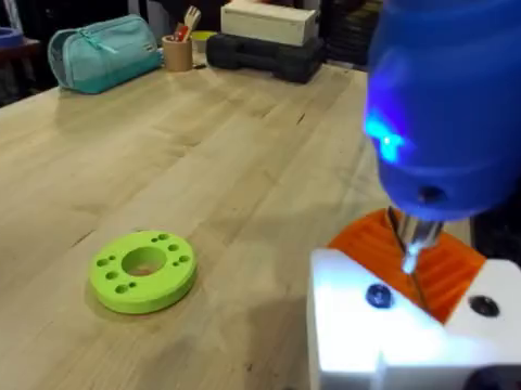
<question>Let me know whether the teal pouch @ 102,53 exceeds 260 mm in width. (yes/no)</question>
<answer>No</answer>
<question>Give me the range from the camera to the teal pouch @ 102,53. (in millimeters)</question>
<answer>669</answer>
